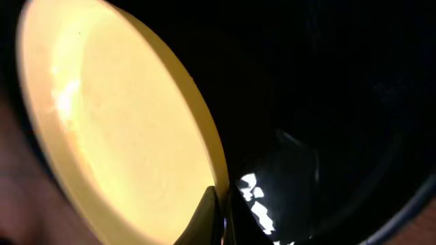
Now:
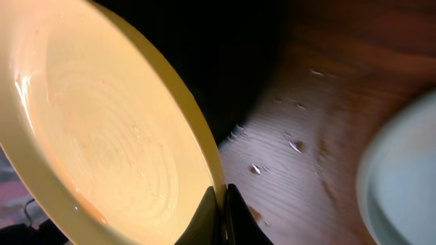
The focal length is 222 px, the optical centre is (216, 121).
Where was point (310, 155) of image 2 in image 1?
out of view
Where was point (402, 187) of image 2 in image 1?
out of view
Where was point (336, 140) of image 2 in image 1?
out of view
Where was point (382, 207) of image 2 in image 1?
out of view
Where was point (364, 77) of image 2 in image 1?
out of view
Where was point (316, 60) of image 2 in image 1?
out of view
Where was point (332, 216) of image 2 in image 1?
out of view
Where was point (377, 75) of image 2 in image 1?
out of view
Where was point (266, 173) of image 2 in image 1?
out of view
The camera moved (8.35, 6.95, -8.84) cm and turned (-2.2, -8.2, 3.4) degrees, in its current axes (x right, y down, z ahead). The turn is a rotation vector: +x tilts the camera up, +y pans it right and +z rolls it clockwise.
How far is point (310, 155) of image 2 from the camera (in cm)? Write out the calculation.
Match in image 1: out of view, so can't triangulate
Estimated depth: about 21.3 cm
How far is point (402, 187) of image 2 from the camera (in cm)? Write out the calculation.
Match in image 1: out of view, so can't triangulate
Estimated depth: about 18.0 cm
